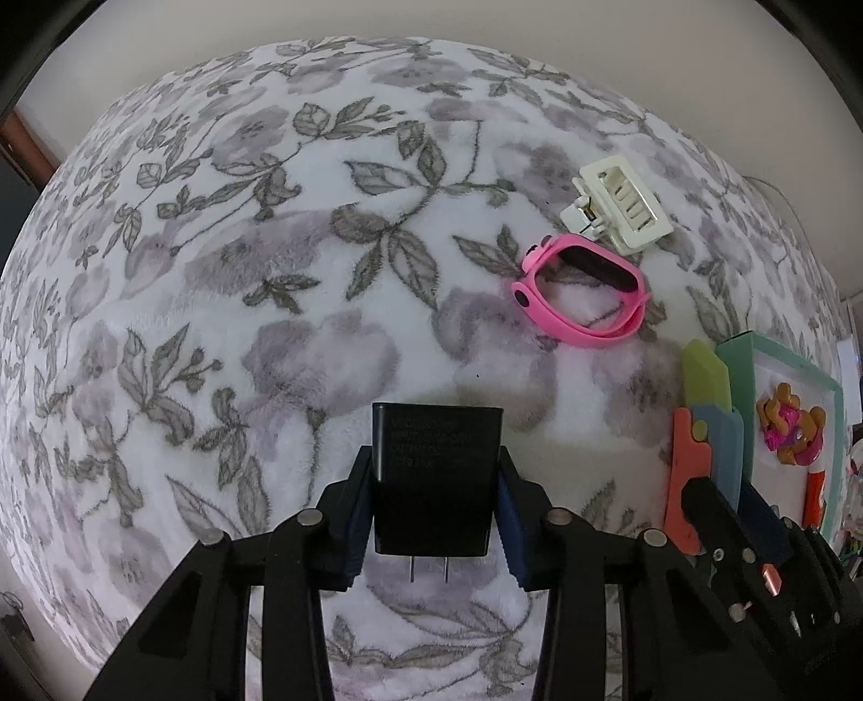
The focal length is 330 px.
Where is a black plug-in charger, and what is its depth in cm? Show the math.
Pixel: (432, 456)
Edge pixels: (376, 478), (495, 484)
Size in pixels = √((495 − 376)² + (484 − 478)²) = 119 px
Real size ≈ 3.7 cm
Distance = focal length × real size ÷ size in pixels = 330 × 3.7 ÷ 119 = 10.3 cm
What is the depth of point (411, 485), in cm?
9.7
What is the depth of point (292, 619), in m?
0.045
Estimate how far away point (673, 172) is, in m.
0.172
